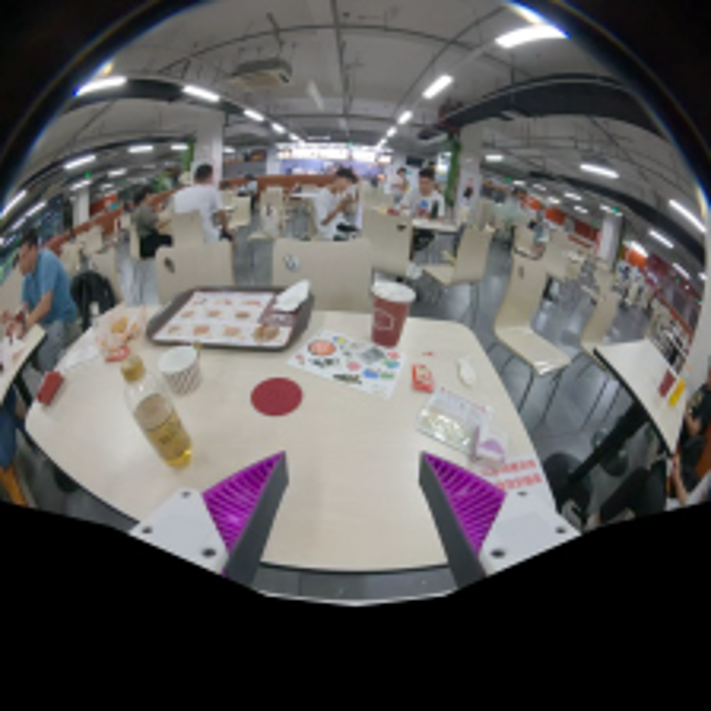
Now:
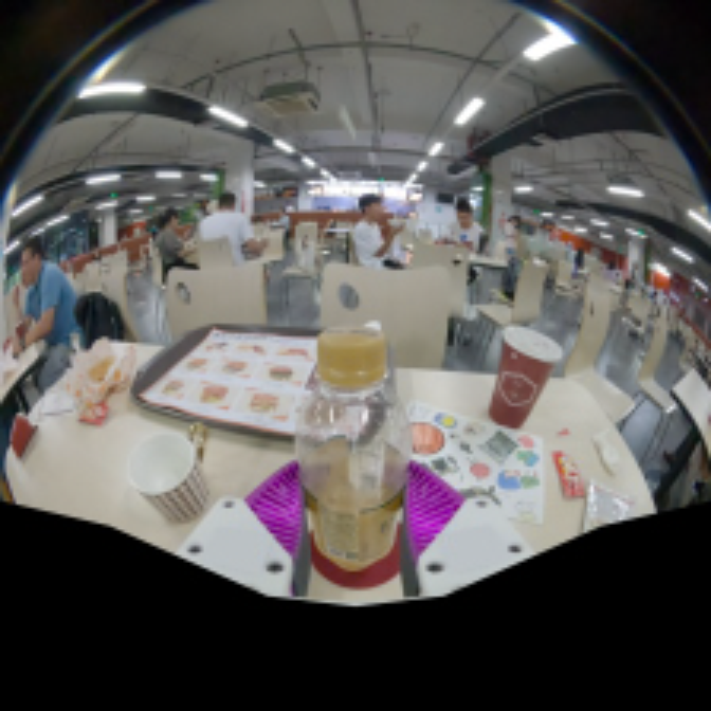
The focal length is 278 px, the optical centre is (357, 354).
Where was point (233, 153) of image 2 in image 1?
[204, 123]
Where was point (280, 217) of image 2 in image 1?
[248, 182]
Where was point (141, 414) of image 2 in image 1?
[154, 347]
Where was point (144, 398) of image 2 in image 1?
[155, 338]
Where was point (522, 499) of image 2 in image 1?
[377, 384]
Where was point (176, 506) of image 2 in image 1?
[185, 381]
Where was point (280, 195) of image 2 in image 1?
[249, 159]
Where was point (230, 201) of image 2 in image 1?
[203, 177]
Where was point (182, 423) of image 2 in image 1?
[182, 348]
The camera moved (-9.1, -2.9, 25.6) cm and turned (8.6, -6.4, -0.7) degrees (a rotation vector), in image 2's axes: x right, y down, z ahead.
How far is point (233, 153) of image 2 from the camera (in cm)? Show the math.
In image 1: (204, 123)
Lens distortion: too large to triangulate
Estimated depth ≈ 500.8 cm
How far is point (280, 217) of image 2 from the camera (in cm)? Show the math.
In image 1: (248, 182)
Lens distortion: too large to triangulate
Estimated depth ≈ 602.4 cm
